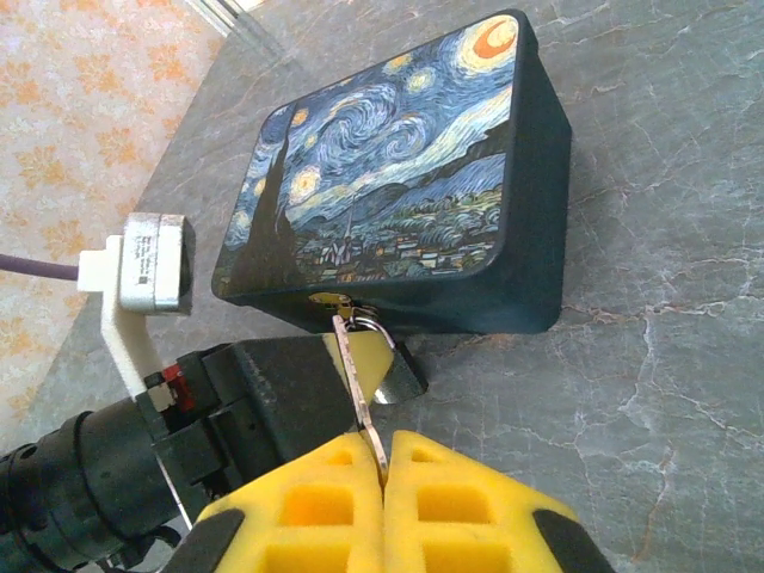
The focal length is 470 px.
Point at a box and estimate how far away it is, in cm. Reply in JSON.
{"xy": [393, 179], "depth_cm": 20.3}
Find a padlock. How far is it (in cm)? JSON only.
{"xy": [402, 370], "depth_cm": 22.9}
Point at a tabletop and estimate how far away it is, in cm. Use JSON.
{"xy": [667, 358], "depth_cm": 18.1}
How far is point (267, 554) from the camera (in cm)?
5.8
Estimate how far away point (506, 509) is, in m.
0.064
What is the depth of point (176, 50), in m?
0.670
